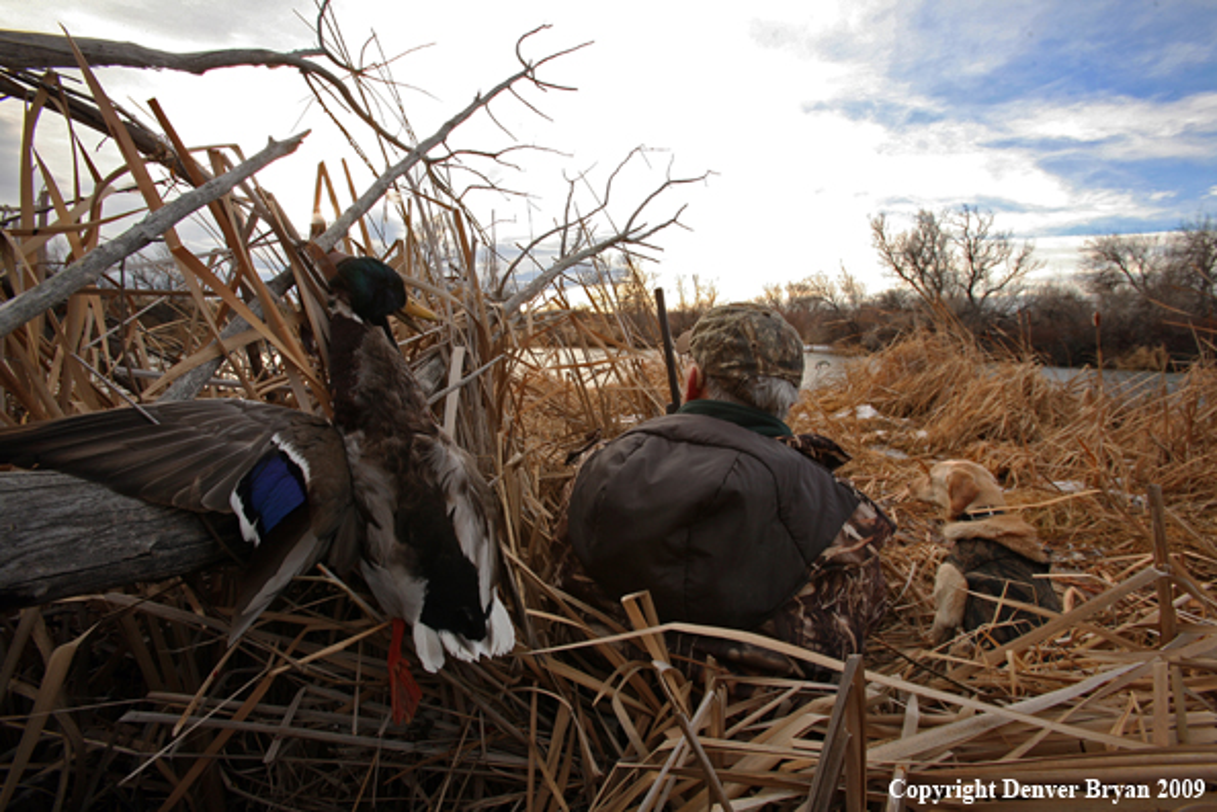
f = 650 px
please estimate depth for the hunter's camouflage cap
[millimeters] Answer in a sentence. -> The depth is 1128 mm.
